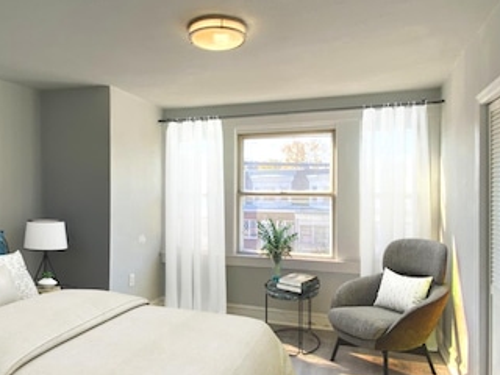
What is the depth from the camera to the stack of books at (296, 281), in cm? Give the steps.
Edge pixels: (279, 278), (315, 282)
True size across the line of sight ≈ 34.6 cm
Size in pixels = √((315 − 279)² + (282 − 278)²) = 36 px
Focal length ≈ 440 px
Depth = focal length × true size / size in pixels = 440 × 34.6 / 36 = 422.9 cm
